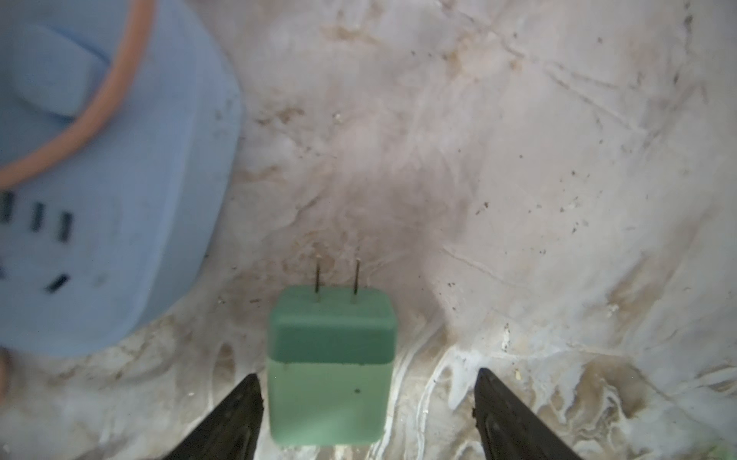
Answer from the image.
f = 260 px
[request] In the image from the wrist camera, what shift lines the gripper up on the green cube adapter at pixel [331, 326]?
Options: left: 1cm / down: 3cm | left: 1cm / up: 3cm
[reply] left: 1cm / up: 3cm
